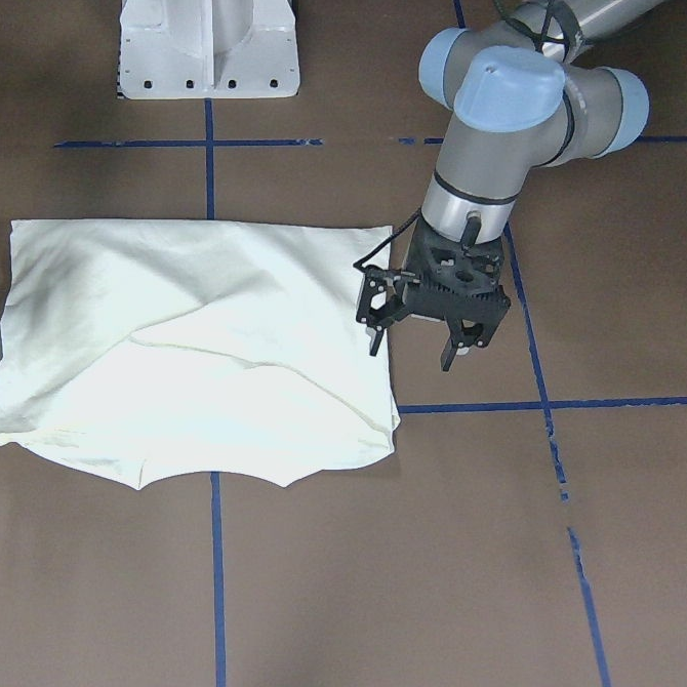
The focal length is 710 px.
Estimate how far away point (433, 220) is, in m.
0.633
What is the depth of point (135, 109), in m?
1.017
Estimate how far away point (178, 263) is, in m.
0.904
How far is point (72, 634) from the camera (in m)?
0.730
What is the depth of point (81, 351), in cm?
84.7
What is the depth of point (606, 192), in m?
1.001
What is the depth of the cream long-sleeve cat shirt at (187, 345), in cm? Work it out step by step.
True size ≈ 32.3 cm
Edges: (187, 218), (187, 472)
Size in pixels = 472 - 218 = 254 px
Distance from the camera = focal length · true size / size in pixels = 710 · 32.3 / 254 = 90.3 cm
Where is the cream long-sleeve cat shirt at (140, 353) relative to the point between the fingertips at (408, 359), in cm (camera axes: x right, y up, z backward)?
-30.0, 0.4, -6.8
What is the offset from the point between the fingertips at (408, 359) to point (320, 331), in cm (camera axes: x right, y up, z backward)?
-8.7, 2.9, -9.6
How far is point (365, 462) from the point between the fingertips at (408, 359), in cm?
13.6
